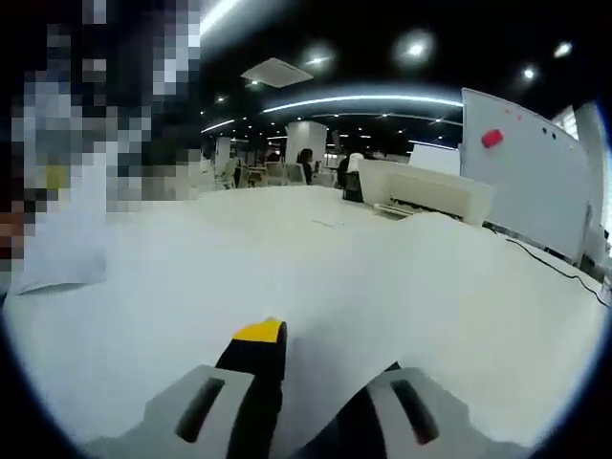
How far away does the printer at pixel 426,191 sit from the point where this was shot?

The depth is 50.1 cm.

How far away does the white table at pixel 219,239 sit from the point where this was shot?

The depth is 25.8 cm.

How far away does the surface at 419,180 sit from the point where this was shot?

The depth is 49.0 cm.

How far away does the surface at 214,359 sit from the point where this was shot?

The depth is 8.8 cm.

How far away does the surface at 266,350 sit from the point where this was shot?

The depth is 7.6 cm.

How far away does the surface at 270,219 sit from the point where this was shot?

The depth is 37.1 cm.

